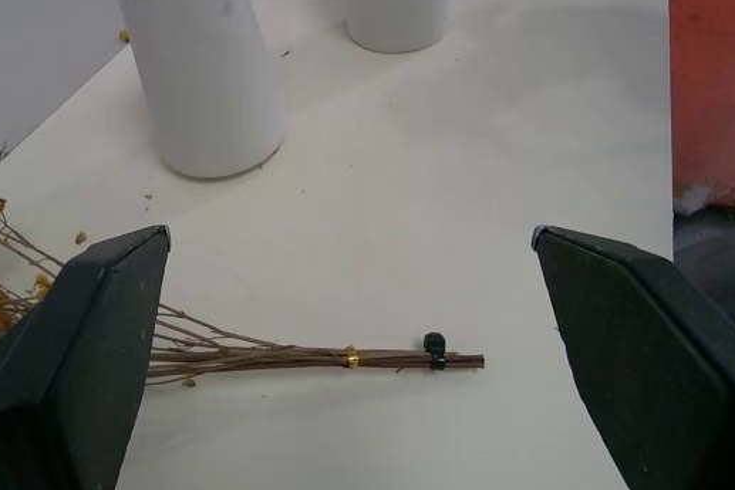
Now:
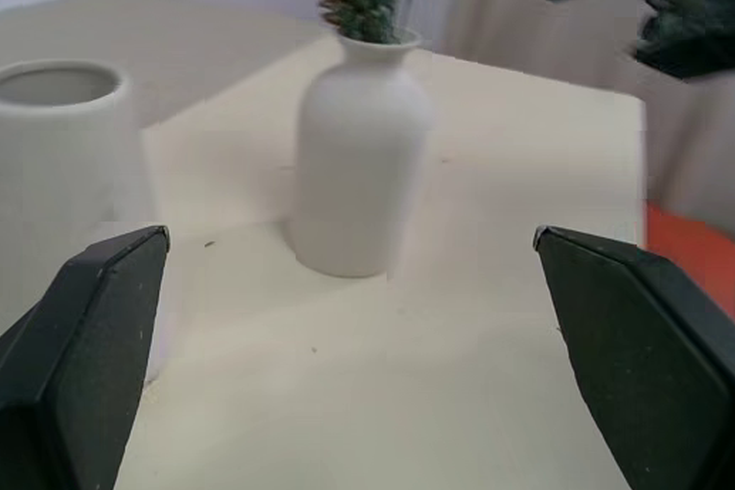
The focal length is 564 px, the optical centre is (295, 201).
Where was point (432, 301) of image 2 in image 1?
[479, 57]
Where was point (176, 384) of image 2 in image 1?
[291, 150]
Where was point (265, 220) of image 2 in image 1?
[322, 26]
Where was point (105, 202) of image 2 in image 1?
[219, 2]
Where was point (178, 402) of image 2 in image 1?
[296, 161]
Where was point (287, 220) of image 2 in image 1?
[342, 22]
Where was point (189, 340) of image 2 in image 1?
[290, 121]
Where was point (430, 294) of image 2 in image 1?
[476, 53]
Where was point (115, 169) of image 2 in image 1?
out of view
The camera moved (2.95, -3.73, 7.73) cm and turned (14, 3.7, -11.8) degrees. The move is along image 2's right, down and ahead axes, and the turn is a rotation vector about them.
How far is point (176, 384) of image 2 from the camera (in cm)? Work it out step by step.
Same point in image 1: (291, 150)
Lens distortion: small
With the camera's turn undone = (291, 150) rotated by (-14, -3.7, 11.8) degrees = (251, 284)
Parallax in y = 284 - 384 = -100 px
Pixels from centre = 284 - 201 = 83 px
Depth = (focal length * move down - pixels from centre * move ahead) / parallax = (564 * (-3.73) - 83 * 7.73) / (-100) = (-2103.72 - 641.59) / (-100) = -2745.31 / (-100) = 27.5 cm
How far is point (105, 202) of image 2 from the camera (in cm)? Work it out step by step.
Same point in image 1: (219, 2)
Lens distortion: small
With the camera's turn undone = (219, 2) rotated by (-14, -3.7, 11.8) degrees = (214, 131)
Parallax in x = 214 - 105 = 109 px
Pixels from centre = 214 - 295 = -81 px
Depth = (focal length * move right - pixels from centre * move ahead) / parallax = (564 * 2.95 - (-81) * 7.73) / 109 = (1663.8 - (-626.13)) / 109 = 2289.93 / 109 = 21.0 cm
